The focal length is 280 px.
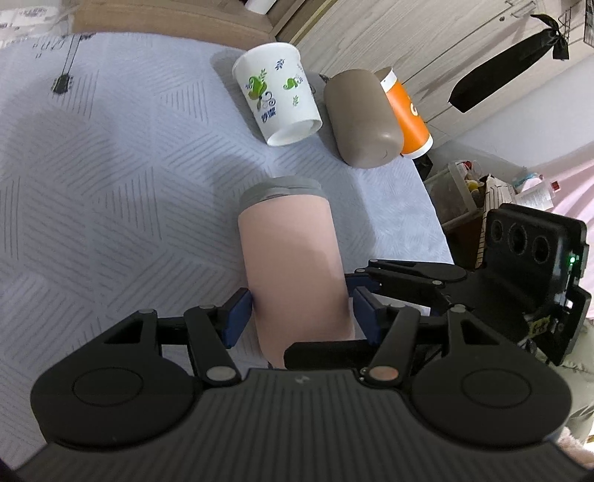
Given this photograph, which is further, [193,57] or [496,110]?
[496,110]

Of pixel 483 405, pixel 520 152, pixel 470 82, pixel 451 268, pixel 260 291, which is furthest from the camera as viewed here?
pixel 520 152

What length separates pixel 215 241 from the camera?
0.610ft

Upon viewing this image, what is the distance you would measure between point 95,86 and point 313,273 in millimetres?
222

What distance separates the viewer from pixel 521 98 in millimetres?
935

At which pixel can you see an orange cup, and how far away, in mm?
(406, 111), 358 mm

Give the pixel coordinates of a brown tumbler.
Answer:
(362,118)

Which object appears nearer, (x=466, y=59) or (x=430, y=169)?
(x=466, y=59)

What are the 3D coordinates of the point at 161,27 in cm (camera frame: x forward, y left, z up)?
(38.2, 27.1, 39.5)

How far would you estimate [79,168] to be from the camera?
0.137m

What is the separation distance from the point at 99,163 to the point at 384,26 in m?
0.641

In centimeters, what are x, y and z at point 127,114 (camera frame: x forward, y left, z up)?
(17.0, 13.4, 8.8)

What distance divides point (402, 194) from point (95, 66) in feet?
1.318

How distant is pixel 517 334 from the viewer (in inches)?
4.65

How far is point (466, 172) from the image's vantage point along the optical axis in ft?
3.344

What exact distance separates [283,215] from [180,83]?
0.554 ft

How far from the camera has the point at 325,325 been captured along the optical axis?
147 mm

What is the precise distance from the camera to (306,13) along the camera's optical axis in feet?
1.524

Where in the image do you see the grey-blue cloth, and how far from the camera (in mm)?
(111,167), 153 mm

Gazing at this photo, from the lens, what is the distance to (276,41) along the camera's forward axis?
527 mm
